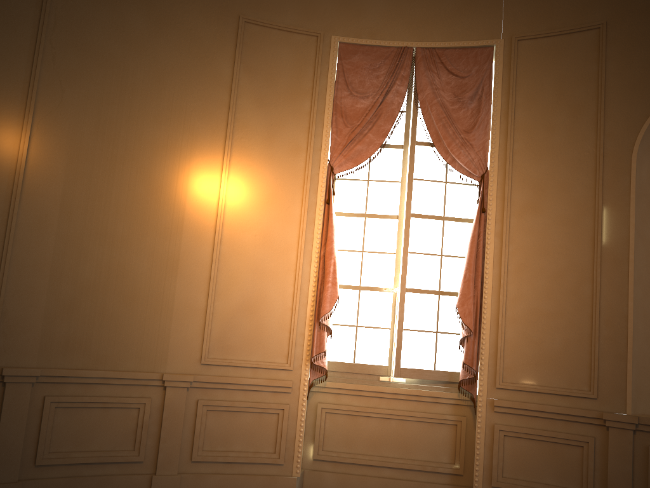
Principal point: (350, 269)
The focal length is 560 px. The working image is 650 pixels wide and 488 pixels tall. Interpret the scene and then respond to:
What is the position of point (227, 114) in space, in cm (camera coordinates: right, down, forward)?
(-98, -124, 449)

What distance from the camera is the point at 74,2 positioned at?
3984 millimetres

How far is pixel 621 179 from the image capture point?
13.3 feet

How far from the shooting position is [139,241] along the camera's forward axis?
414cm

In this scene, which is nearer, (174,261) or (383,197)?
(174,261)

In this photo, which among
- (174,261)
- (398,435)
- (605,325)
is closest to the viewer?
(605,325)

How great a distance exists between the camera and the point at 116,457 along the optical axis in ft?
12.9

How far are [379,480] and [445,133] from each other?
2.84 metres

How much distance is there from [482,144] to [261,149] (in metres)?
1.79

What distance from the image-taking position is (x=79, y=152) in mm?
3956

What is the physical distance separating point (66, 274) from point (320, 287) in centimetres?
181

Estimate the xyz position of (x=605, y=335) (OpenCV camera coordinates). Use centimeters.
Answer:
(179, 46, 396)

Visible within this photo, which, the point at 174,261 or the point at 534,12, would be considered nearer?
the point at 174,261

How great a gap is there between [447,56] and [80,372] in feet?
12.3

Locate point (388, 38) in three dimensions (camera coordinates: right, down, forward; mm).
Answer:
(315, -1964, 4779)

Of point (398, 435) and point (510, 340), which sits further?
point (398, 435)

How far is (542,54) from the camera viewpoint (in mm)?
4471

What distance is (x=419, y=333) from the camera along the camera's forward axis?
4.55 metres

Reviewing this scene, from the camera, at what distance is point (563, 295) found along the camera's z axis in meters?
4.14

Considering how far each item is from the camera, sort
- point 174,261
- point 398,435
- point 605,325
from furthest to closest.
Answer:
point 398,435, point 174,261, point 605,325

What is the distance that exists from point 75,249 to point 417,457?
300 centimetres

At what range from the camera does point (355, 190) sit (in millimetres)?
4850

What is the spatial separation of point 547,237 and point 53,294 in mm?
3548
